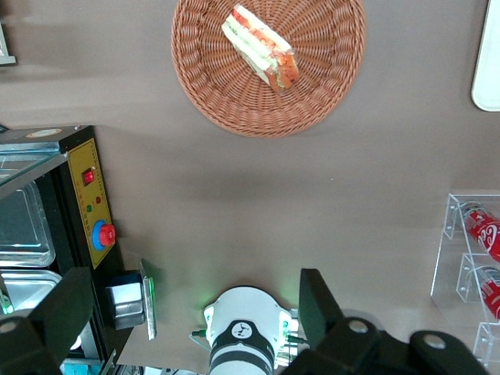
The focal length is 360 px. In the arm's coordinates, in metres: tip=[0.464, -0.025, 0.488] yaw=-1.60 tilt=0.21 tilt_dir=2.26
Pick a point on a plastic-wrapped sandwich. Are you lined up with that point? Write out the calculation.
Plastic-wrapped sandwich: at (270, 55)
Going straight down, the gripper lands at: (259, 108)
Offset right in the image ~ 0.020 m
Offset up in the image ~ 0.090 m
Image right, in the arm's axes = (cos(yaw), sin(yaw)) = (cos(-1.60), sin(-1.60)) = (-0.029, -1.000)
Image up, in the arm's axes = (-sin(yaw), cos(yaw)) = (1.000, -0.029)
Move = offset right * image right + offset up * image up = 0.020 * (-0.029, -1.000) + 0.090 * (1.000, -0.029) = (0.089, -0.023) m
Goal = tip + move = (0.464, -0.025) + (0.089, -0.023) = (0.553, -0.048) m
Length of the move = sqrt(0.089**2 + (-0.023)**2) = 0.092 m
Lined up (within 0.02 m)? 0.092 >= 0.02, so no
